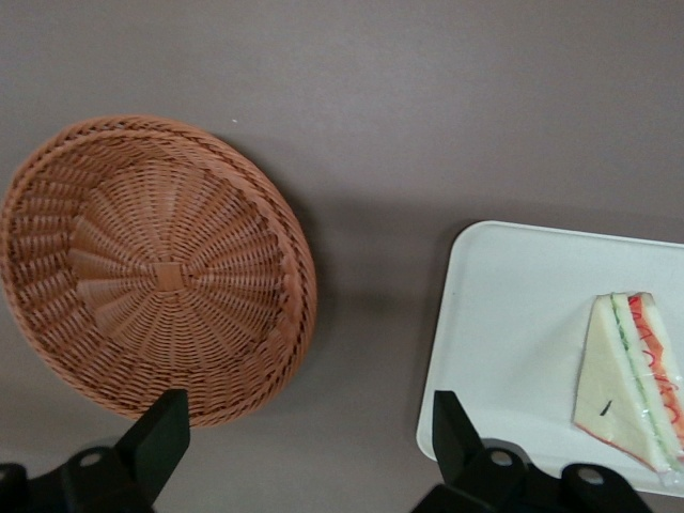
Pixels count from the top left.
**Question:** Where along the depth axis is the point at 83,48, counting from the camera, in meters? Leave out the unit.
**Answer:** 0.365

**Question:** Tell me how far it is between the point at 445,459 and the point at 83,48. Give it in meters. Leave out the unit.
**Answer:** 0.433

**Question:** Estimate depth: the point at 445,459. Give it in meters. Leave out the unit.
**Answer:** 0.127

